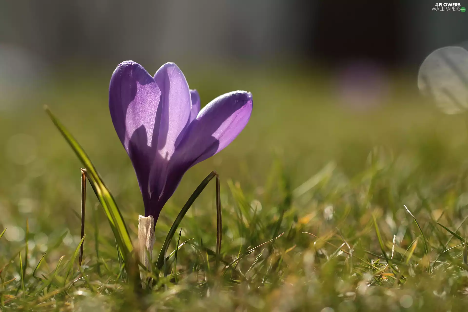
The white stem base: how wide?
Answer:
0.2 inches
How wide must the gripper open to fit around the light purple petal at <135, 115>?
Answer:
0.6 inches
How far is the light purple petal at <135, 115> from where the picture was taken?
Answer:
7.7 inches
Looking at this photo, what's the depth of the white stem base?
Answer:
7.7 inches
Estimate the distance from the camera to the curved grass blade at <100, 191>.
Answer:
7.7 inches
